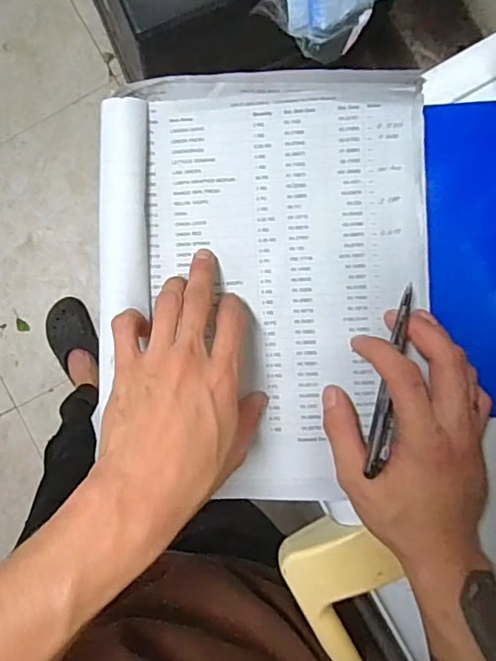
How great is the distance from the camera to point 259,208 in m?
0.406

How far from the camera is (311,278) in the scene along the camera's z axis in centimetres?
41.3

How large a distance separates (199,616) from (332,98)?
1.319ft

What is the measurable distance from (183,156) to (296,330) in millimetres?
153

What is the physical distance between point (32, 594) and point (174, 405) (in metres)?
0.121

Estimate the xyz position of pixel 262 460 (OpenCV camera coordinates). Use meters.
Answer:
(0.006, 0.092, 0.410)

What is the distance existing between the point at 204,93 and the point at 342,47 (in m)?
0.422

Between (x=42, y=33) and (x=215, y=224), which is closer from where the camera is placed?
(x=215, y=224)

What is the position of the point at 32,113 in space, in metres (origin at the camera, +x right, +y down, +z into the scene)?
(-0.530, -0.534, 1.223)

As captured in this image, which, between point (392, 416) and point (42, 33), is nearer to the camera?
point (392, 416)

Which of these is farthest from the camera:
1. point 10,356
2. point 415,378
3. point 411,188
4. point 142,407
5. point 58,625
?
point 10,356

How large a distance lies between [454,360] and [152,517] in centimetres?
21.5

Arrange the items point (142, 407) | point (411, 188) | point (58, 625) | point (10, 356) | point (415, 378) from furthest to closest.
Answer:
point (10, 356) > point (411, 188) > point (415, 378) > point (142, 407) > point (58, 625)

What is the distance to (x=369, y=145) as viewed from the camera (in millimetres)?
410

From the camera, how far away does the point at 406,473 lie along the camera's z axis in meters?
0.370

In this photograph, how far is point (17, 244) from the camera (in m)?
1.219

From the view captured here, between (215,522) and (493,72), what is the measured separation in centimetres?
61.9

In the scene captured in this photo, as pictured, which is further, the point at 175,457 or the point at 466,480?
the point at 466,480

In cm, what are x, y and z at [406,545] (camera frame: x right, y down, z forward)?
(9.4, 13.3, 37.8)

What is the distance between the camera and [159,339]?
33.7 cm

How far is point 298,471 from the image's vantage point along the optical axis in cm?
41.2

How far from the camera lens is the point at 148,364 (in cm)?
32.9

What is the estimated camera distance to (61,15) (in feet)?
4.065
